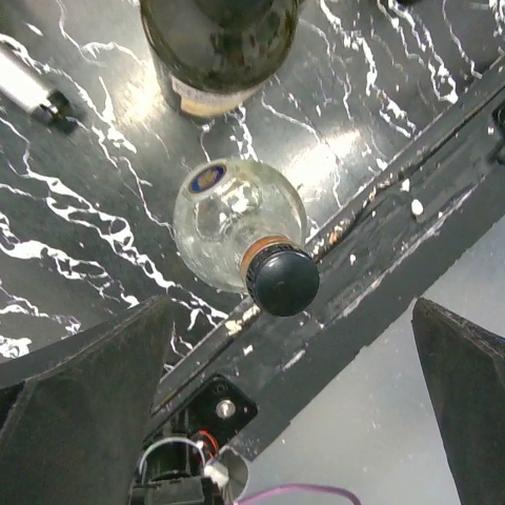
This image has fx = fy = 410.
How far in front of the tool tip does the black cap at (x=282, y=276) sit along the gripper's pointing direction, ignoring sideways offset? (Unit: millimeters)
=> Still 13 millimetres.
Could you work out how far sideways the hand has to go to line up with the bottle at (x=217, y=49)? (Unit: millimeters)
=> About 33 millimetres left.
Range to the bottle at (x=217, y=49)? (Unit: millimeters)
=> Roughly 179 millimetres from the viewpoint.
Give the lateral move that would center the gripper on the black cap at (x=282, y=276). (Unit: millimeters)
=> Maybe 4 millimetres left.
